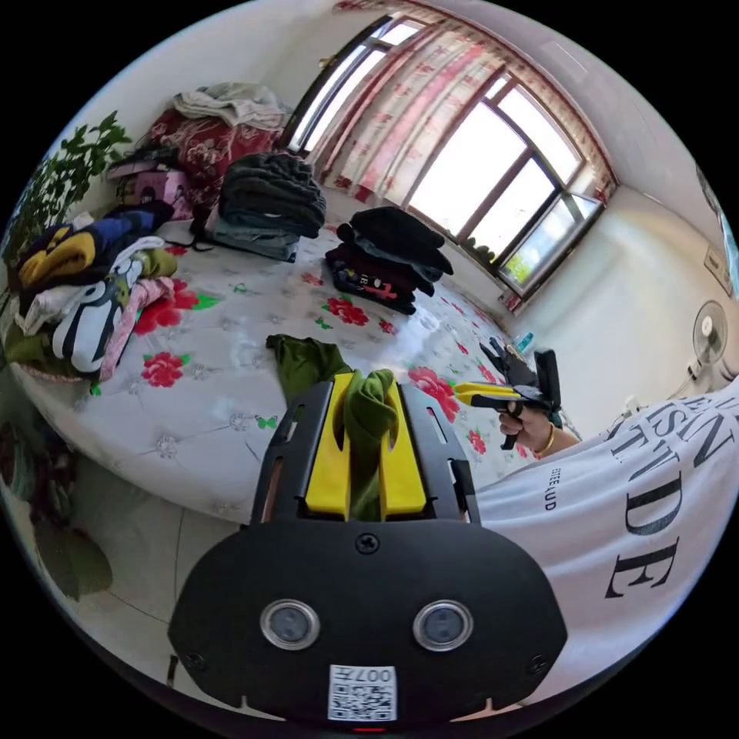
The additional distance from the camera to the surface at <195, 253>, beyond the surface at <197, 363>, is 6.9 in.
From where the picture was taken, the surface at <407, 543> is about 1.8 in away.
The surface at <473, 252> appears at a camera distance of 84.8 in.
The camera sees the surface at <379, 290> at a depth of 34.1 in.
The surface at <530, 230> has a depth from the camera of 70.8 in.
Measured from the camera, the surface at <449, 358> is 37.1 in away.
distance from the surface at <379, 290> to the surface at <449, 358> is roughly 16.9 in
